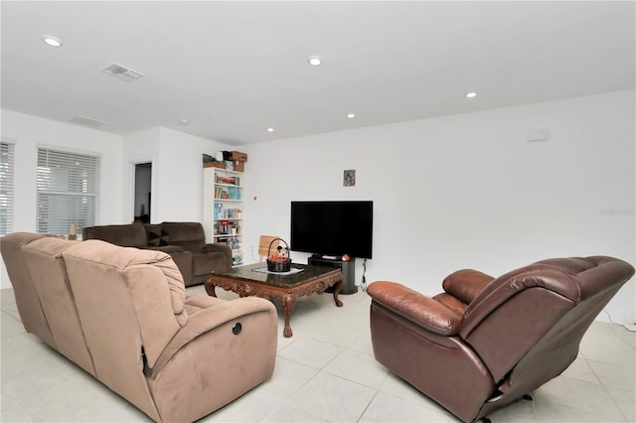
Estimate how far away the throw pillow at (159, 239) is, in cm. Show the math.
Opposite edges: (148, 243), (168, 243)
True size ≈ 29.0 cm
Apparent size = 168 - 148 = 20 px
Focal length ≈ 300 px
Depth = focal length × true size / apparent size = 300 × 29.0 / 20 = 435.0 cm
